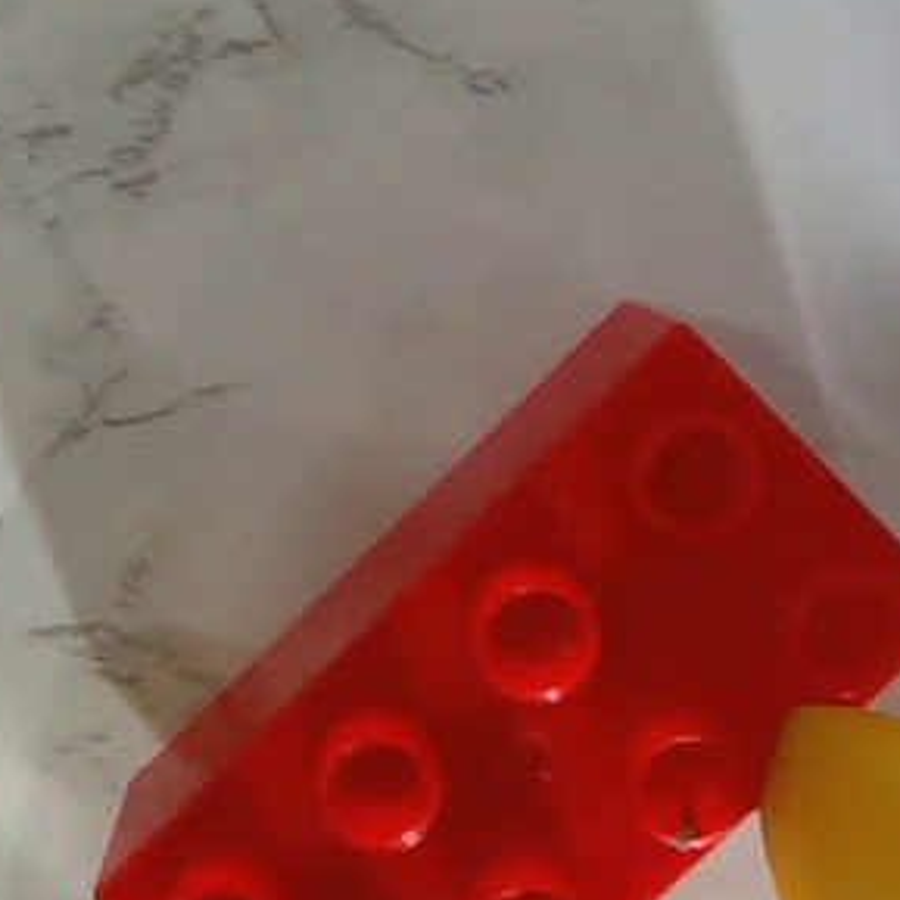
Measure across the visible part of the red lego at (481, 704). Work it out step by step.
Actual size ~ 3.5 cm
Opposite edges: (352, 570), (661, 890)
Apparent size = sqrt((661 - 352)**2 + (890 - 570)**2) = 445 px
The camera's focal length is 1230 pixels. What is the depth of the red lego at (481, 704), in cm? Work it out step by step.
Depth = focal length * actual size / apparent size = 1230 * 3.5 / 445 = 9.7 cm
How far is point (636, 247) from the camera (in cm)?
11.1
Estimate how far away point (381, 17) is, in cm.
11.2
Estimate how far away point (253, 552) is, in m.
0.114
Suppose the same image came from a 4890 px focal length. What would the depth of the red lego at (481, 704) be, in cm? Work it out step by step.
Depth = focal length * actual size / apparent size = 4890 * 3.5 / 445 = 38.5 cm
